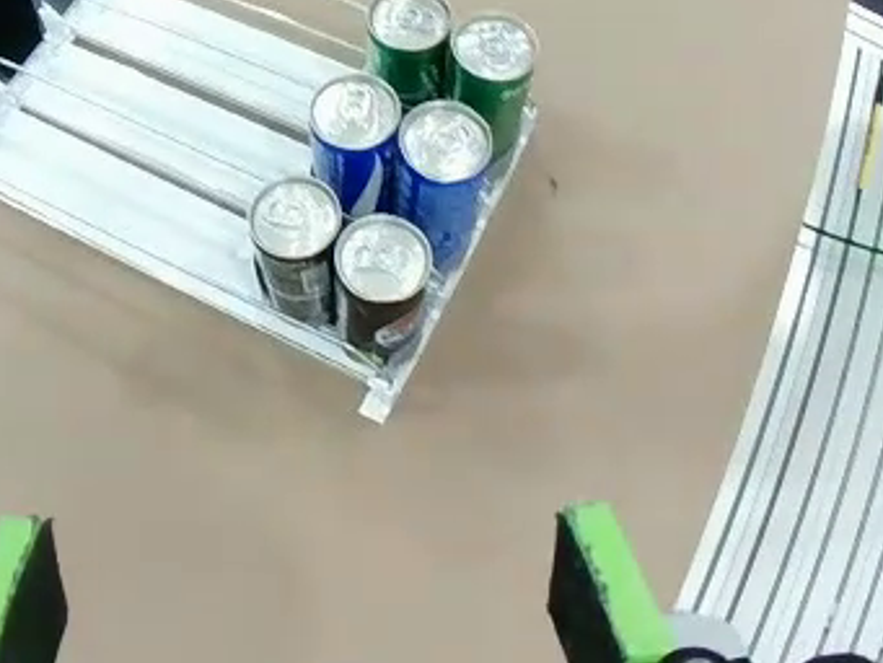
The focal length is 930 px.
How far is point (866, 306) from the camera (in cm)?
73.6
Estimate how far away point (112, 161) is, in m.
0.671
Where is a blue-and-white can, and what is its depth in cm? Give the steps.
Location: (353, 107)
Opposite edges: (312, 145), (394, 145)
Span in pixels = 394 - 312 = 82 px
Physical span ≈ 4.6 cm
Distance from the camera = focal length * physical span / span in pixels = 930 * 4.6 / 82 = 52.2 cm
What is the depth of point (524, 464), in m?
0.568
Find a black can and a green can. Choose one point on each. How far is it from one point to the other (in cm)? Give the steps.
Black can: pixel (384, 257), depth ≈ 49.8 cm
Green can: pixel (493, 47), depth ≈ 53.5 cm
Offset across the image ≈ 14.1 cm
Depth offset = 53.5 - 49.8 = 3.7 cm
Distance = sqrt(offset across the image^2 + depth offset^2) = sqrt(14.1^2 + 3.7^2) = 14.6 cm
